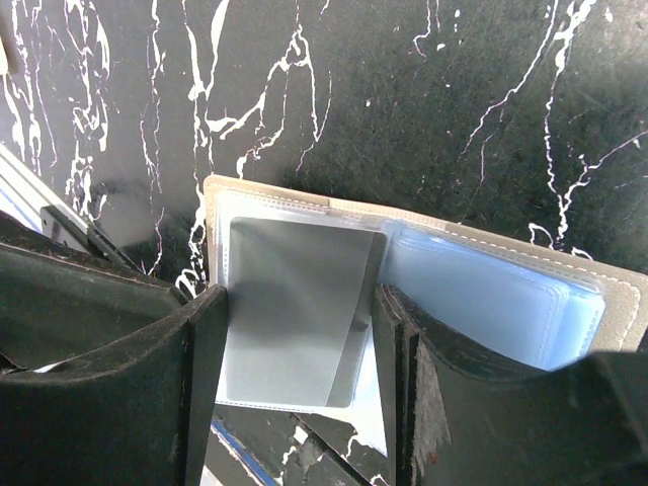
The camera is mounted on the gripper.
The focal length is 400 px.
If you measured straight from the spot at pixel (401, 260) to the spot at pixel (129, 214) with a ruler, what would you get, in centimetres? 20.7 cm.
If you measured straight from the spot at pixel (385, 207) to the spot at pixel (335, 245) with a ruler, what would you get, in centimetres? 2.4 cm.
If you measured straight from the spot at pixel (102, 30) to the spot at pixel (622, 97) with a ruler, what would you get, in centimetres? 25.3 cm.
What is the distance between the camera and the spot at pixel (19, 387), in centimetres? 4.2 cm.
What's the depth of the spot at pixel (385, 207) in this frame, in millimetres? 145 mm.
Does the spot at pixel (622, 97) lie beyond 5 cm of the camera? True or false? True.
